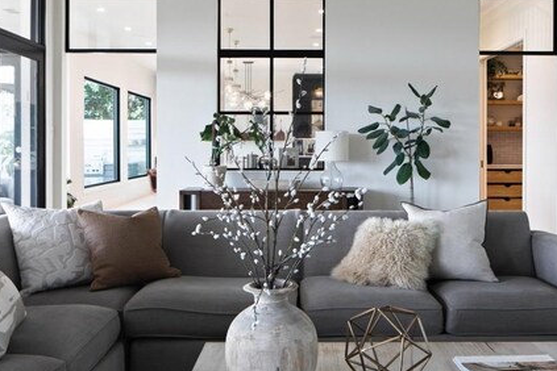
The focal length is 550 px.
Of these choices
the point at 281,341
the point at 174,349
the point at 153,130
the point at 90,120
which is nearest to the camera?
the point at 281,341

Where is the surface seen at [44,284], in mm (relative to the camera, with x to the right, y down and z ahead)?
(-1132, 477, 2758)

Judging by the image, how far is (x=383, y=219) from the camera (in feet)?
9.75

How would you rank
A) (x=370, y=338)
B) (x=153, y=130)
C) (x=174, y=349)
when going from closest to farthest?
1. (x=370, y=338)
2. (x=174, y=349)
3. (x=153, y=130)

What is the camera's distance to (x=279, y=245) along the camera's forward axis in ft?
10.2

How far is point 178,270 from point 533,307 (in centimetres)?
183

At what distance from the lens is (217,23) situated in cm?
526

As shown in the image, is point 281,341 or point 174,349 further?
point 174,349

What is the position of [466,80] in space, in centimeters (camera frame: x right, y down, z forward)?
(183, -102, 518)

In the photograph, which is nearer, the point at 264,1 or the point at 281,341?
the point at 281,341

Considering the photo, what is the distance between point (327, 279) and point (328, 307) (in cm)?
37

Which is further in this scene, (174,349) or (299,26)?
(299,26)

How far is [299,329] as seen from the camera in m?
1.57

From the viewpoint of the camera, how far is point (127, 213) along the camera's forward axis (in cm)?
326

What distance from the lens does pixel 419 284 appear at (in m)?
2.72

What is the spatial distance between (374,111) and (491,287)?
8.49 feet

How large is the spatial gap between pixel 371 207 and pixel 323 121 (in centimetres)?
96

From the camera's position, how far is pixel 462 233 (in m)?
2.90

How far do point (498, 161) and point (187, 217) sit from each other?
550 centimetres

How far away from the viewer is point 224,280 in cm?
293

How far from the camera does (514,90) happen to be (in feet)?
24.4

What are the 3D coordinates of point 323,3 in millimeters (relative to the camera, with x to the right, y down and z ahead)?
(438, -1785, 5240)

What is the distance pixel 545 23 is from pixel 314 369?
16.3 ft
